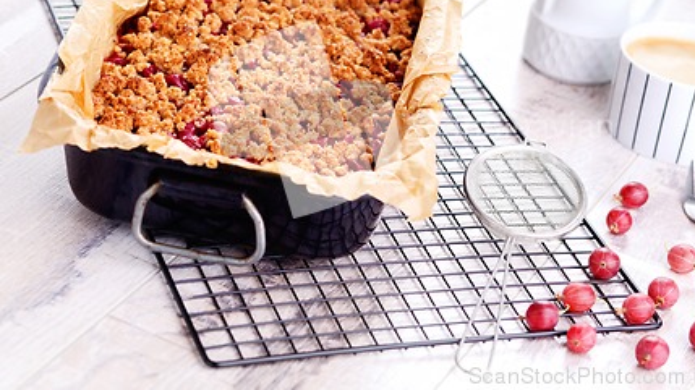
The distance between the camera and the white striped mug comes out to 118.2 cm.
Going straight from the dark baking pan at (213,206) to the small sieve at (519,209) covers 18.7 cm.
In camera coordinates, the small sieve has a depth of 109.1 cm.
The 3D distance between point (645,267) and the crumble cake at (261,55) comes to 28.2 cm.
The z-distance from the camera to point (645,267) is 113.4 cm.
